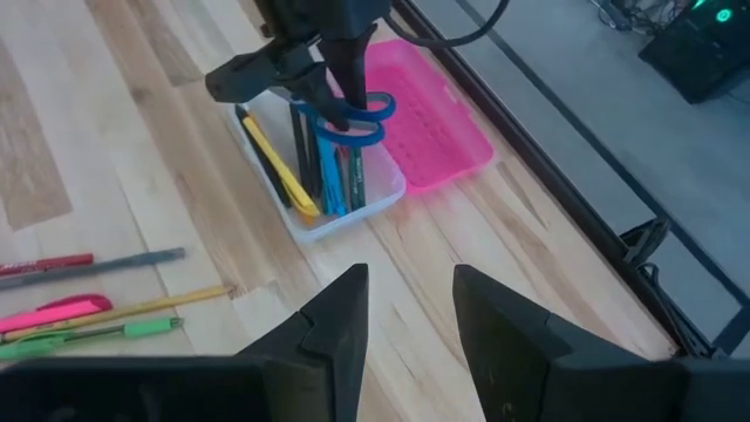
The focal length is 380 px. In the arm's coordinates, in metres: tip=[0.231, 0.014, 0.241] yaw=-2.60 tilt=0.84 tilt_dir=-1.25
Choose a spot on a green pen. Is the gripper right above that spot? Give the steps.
Green pen: pixel (40, 345)
Spot straight below the gripper: (317, 362)
Error right in the image ~ -0.216 m
Error up in the image ~ 0.006 m
Image right, in the arm's axes = (cos(yaw), sin(yaw)) = (cos(-2.60), sin(-2.60)) = (-0.857, -0.516)
Image up, in the arm's axes = (-sin(yaw), cos(yaw)) = (0.516, -0.857)
Move = error right * image right + error up * image up = -0.216 * (-0.857, -0.516) + 0.006 * (0.516, -0.857) = (0.188, 0.106) m
Goal = tip + move = (0.231, 0.014) + (0.188, 0.106) = (0.419, 0.120) m
Length of the move = sqrt(0.188**2 + 0.106**2) = 0.216 m
Lined up (within 0.02 m)? 0.216 >= 0.02, so no
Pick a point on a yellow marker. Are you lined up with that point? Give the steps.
Yellow marker: pixel (302, 203)
Spot straight below the gripper: (317, 362)
Error right in the image ~ -0.025 m
Error up in the image ~ 0.148 m
Image right, in the arm's axes = (cos(yaw), sin(yaw)) = (cos(-2.60), sin(-2.60)) = (-0.857, -0.516)
Image up, in the arm's axes = (-sin(yaw), cos(yaw)) = (0.516, -0.857)
Move = error right * image right + error up * image up = -0.025 * (-0.857, -0.516) + 0.148 * (0.516, -0.857) = (0.098, -0.114) m
Goal = tip + move = (0.231, 0.014) + (0.098, -0.114) = (0.329, -0.100) m
Length of the move = sqrt(0.098**2 + (-0.114)**2) = 0.150 m
Lined up (within 0.02 m)? 0.150 >= 0.02, so no
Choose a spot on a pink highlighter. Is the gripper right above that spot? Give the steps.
Pink highlighter: pixel (74, 306)
Spot straight below the gripper: (317, 362)
Error right in the image ~ -0.201 m
Error up in the image ~ 0.037 m
Image right, in the arm's axes = (cos(yaw), sin(yaw)) = (cos(-2.60), sin(-2.60)) = (-0.857, -0.516)
Image up, in the arm's axes = (-sin(yaw), cos(yaw)) = (0.516, -0.857)
Move = error right * image right + error up * image up = -0.201 * (-0.857, -0.516) + 0.037 * (0.516, -0.857) = (0.191, 0.072) m
Goal = tip + move = (0.231, 0.014) + (0.191, 0.072) = (0.422, 0.086) m
Length of the move = sqrt(0.191**2 + 0.072**2) = 0.204 m
Lined up (within 0.02 m)? 0.204 >= 0.02, so no
